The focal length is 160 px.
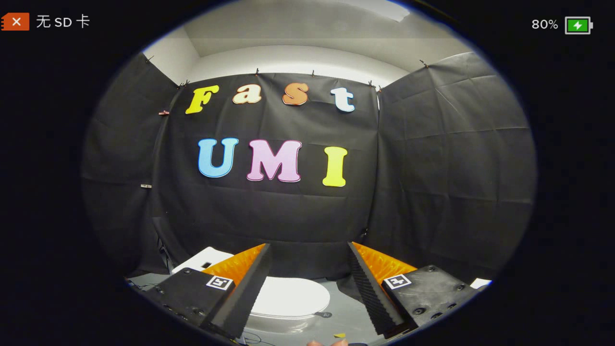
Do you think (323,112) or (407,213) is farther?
(323,112)

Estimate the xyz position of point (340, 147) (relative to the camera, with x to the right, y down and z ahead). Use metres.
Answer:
(0.206, -0.234, 1.092)

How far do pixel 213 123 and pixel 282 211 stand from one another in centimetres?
94.5

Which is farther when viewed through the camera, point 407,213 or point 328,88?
point 328,88

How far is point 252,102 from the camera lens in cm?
102.0

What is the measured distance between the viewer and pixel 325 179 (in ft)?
3.495

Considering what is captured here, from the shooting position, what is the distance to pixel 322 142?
1077 millimetres

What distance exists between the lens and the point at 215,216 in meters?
0.950

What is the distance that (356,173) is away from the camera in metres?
1.097

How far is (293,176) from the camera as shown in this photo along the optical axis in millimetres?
1038

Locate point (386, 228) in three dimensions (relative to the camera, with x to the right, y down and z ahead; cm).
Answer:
(52.2, 42.5, 93.4)

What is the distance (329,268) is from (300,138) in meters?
1.218

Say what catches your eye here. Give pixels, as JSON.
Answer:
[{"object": "white scrap", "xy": [480, 283]}]

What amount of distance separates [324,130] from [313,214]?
0.689 m

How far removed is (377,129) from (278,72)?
3.456 feet

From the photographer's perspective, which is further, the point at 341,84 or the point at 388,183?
the point at 341,84

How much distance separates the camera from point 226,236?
95.8 cm

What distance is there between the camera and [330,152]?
1.079 metres
